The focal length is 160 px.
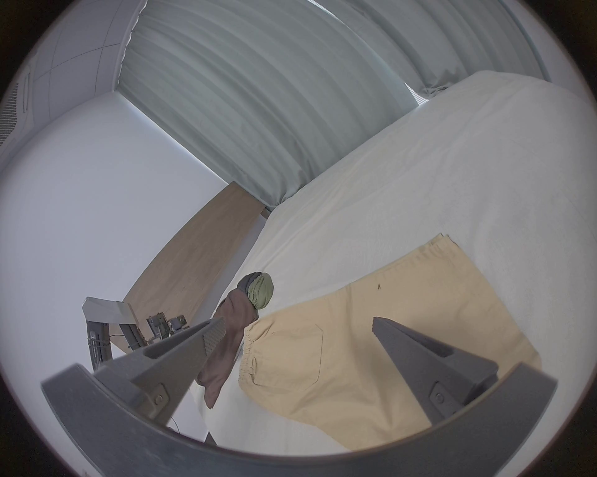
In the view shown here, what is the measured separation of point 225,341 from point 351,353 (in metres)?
0.442

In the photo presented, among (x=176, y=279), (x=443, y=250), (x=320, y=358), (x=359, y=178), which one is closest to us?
(x=443, y=250)

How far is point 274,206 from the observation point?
147.8 cm

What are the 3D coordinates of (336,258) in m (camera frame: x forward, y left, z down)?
(0.392, -0.095, 0.047)

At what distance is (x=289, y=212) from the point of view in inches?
40.49

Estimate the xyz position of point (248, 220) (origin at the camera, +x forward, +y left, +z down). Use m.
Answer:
(1.321, 0.416, -0.157)

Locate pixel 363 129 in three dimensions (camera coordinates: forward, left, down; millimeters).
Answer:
(871, -422, -710)

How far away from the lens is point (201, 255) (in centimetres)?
97.1

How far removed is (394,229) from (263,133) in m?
1.148

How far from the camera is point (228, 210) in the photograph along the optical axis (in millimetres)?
1242

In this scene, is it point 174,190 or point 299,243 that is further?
point 174,190

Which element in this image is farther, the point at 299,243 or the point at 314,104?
the point at 314,104

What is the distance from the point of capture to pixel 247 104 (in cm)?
89.0

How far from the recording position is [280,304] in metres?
0.444

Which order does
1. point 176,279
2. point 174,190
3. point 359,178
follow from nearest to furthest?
1. point 359,178
2. point 176,279
3. point 174,190

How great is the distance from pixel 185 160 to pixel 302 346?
1649mm

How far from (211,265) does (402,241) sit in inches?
42.20

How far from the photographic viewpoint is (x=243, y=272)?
88.0 centimetres

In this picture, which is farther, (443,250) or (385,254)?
(385,254)

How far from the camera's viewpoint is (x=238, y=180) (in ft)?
4.443

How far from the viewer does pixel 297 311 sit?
1.085ft

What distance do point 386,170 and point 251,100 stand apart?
103.8 centimetres

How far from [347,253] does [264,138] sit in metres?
1.113
